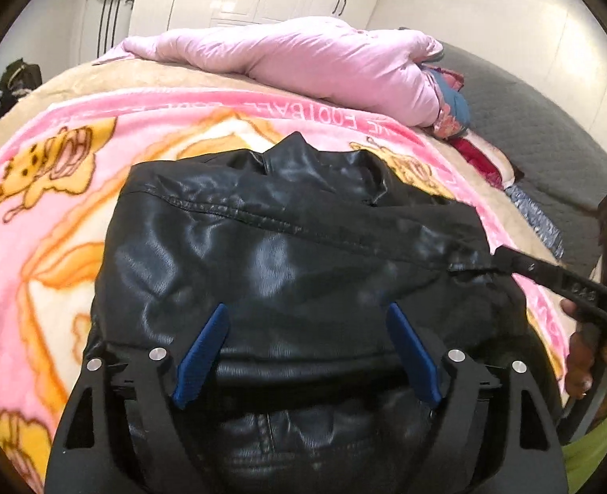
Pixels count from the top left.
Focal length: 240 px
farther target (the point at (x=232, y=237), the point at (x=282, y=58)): the point at (x=282, y=58)
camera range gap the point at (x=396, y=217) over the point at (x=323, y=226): 4.2 centimeters
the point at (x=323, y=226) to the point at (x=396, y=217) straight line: 8.9 centimeters
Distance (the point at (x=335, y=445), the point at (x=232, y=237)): 14.6 centimeters
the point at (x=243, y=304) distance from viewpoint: 13.0 centimeters
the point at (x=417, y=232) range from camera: 22.6 centimeters
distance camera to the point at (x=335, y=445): 10.7 centimeters
